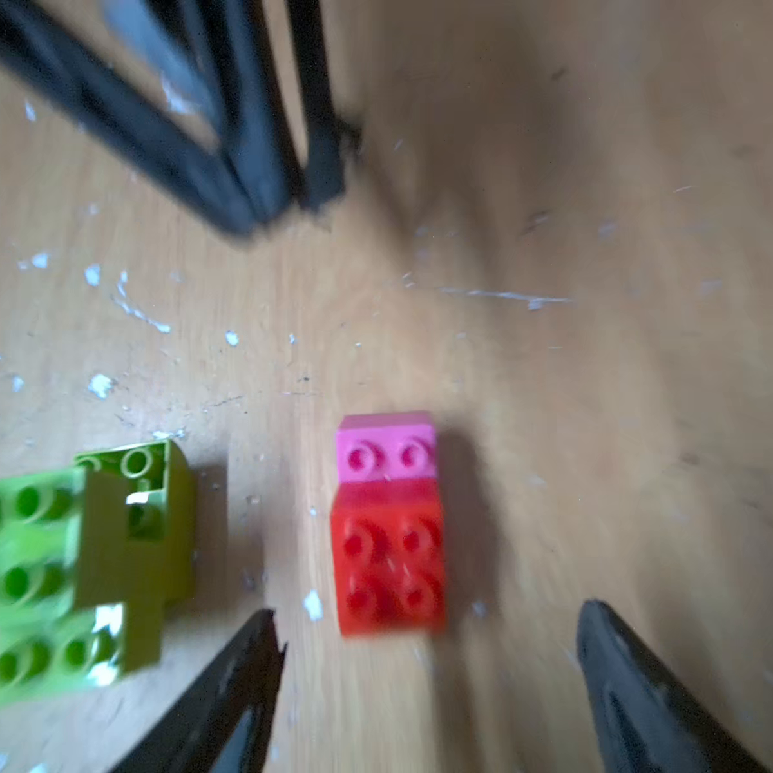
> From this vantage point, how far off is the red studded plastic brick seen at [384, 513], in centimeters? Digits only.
12.7
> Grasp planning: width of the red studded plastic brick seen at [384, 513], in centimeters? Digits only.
3.1
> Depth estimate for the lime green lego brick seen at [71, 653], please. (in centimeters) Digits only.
10.5
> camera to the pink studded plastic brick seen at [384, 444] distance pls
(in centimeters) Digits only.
14.3
